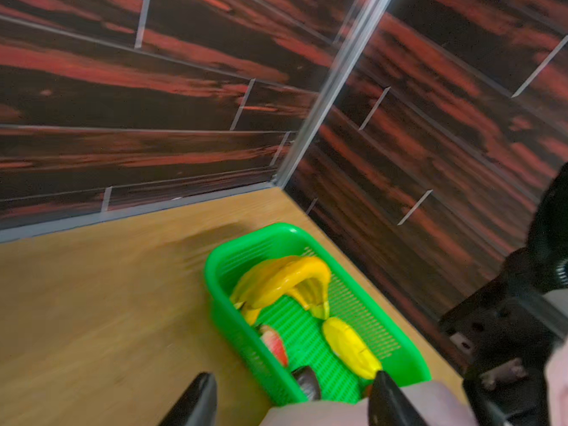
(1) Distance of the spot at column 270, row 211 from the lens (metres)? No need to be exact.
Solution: 0.76 metres
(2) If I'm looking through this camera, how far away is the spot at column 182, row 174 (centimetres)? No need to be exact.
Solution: 60 centimetres
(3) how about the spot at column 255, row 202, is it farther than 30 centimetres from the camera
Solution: Yes
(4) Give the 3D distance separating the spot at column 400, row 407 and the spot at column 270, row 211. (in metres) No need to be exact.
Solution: 0.69 metres
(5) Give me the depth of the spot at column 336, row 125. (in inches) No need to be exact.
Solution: 31 inches
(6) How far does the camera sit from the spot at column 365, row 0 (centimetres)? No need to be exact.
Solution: 66 centimetres
